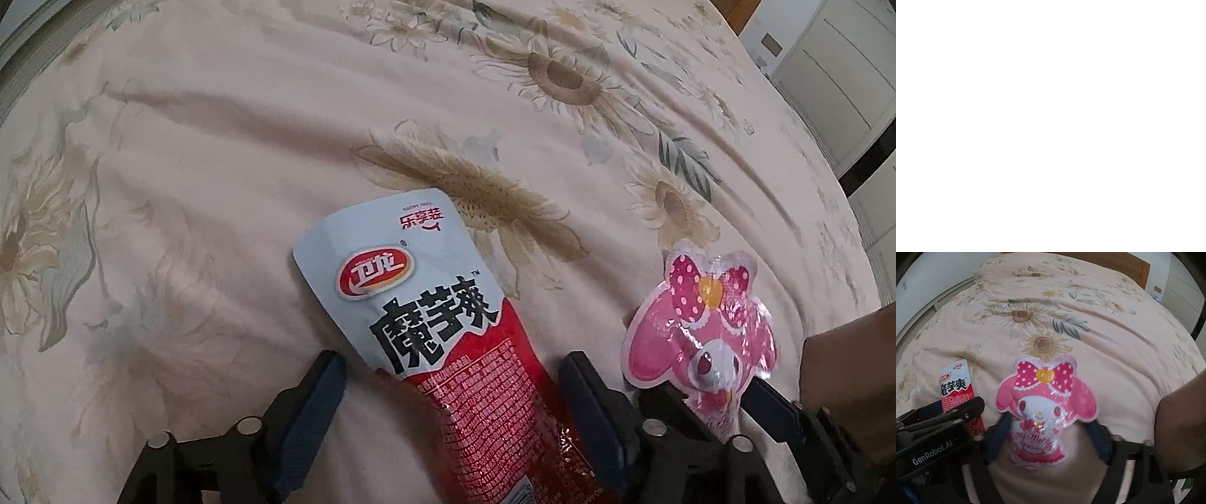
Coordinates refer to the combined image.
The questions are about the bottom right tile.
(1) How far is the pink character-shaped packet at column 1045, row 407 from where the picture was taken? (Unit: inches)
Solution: around 4.0 inches
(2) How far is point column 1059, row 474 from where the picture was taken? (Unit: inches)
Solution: around 3.2 inches
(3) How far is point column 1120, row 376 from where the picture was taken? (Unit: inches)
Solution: around 5.1 inches
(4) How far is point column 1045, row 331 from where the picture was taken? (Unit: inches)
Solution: around 6.7 inches
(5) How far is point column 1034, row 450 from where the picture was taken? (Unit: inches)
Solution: around 3.5 inches
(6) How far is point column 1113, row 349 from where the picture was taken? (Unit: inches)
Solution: around 5.9 inches
